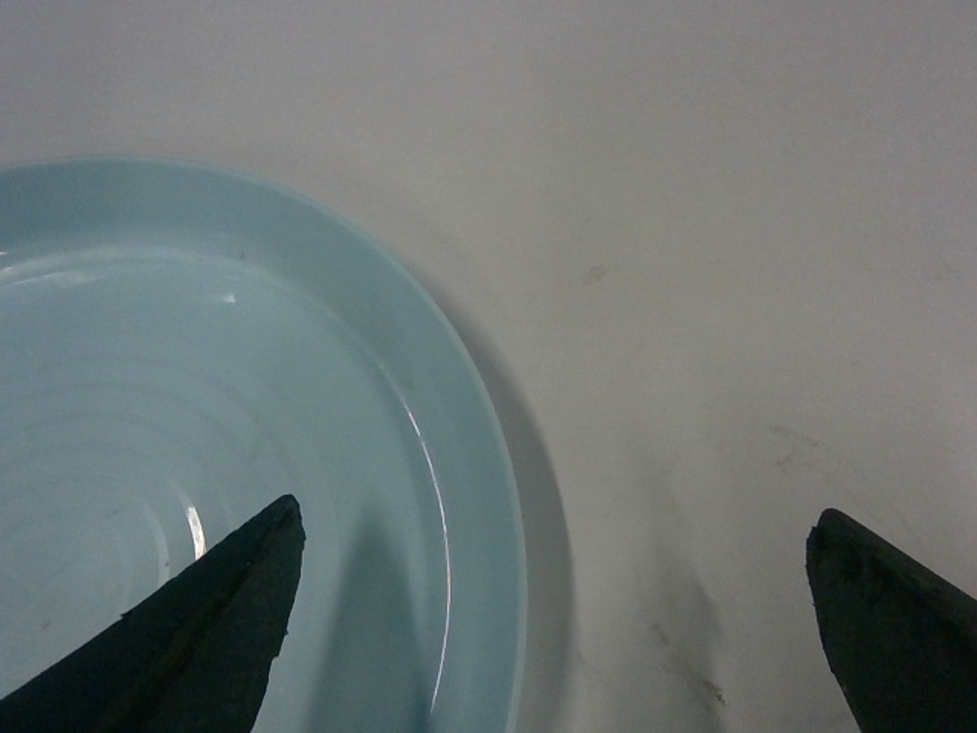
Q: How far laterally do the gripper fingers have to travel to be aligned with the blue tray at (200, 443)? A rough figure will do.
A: 7cm left
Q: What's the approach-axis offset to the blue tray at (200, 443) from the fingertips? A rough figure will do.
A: 3cm
